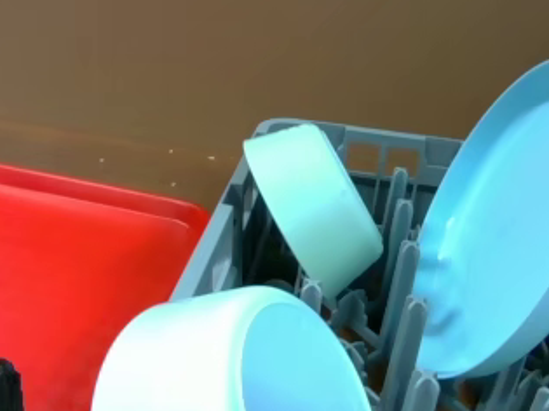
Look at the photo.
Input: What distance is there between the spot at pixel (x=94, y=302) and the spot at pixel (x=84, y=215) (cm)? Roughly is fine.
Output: 13 centimetres
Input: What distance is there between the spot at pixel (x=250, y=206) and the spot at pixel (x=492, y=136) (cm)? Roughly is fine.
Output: 17 centimetres
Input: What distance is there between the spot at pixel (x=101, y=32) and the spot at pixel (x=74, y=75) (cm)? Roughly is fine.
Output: 6 centimetres
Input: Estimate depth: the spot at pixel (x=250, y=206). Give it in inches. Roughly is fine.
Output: 15 inches
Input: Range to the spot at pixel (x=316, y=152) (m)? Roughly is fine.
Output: 0.33 metres
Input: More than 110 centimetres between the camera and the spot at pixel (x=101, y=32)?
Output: No
